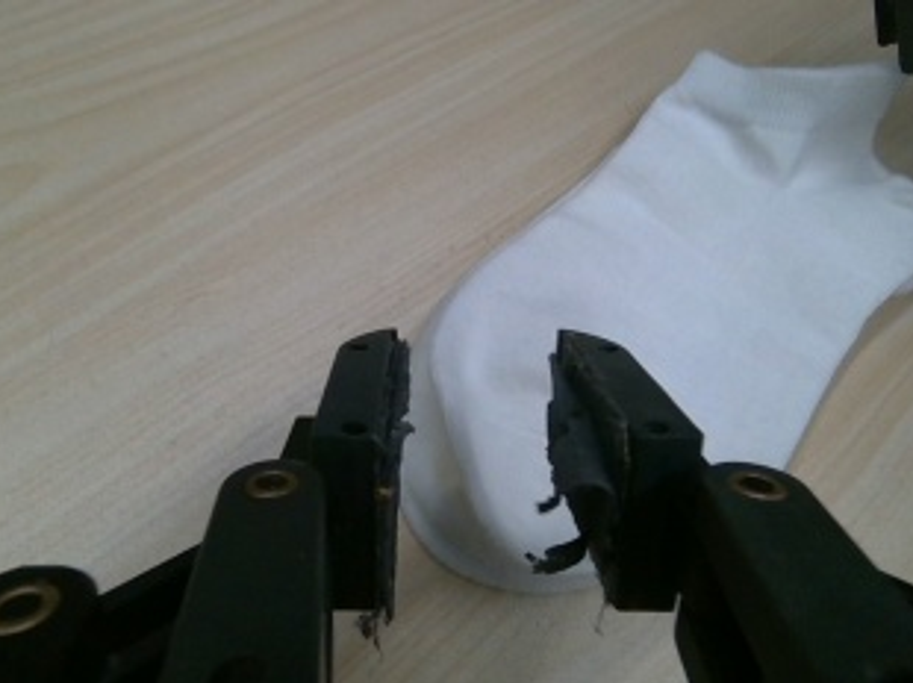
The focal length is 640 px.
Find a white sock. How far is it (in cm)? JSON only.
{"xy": [720, 257], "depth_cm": 17.8}
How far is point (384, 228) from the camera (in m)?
0.17
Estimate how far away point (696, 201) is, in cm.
18.6
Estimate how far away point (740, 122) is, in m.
0.20
